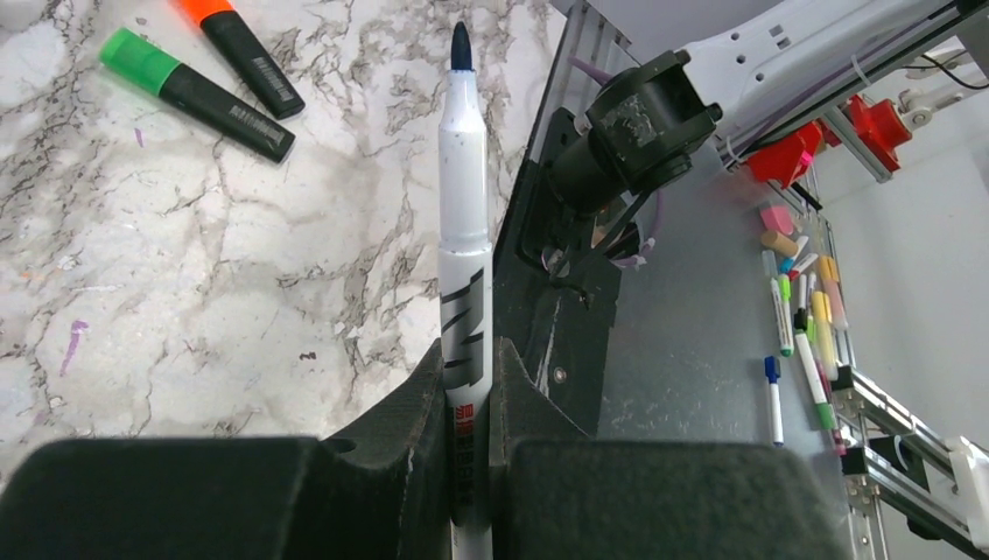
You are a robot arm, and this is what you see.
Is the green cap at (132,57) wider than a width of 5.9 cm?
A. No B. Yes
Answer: A
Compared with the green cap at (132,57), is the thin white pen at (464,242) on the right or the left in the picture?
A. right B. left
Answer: A
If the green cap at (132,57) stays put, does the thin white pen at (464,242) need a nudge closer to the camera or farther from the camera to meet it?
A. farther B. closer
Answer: A
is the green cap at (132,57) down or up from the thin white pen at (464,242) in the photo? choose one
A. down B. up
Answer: B
